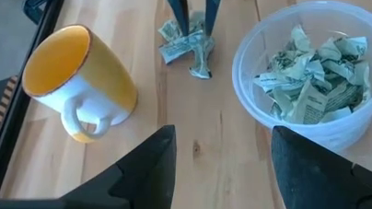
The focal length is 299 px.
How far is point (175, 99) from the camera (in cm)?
34.0
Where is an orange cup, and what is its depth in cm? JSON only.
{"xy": [75, 79], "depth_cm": 27.0}
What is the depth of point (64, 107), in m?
0.275
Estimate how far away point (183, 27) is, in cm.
31.4
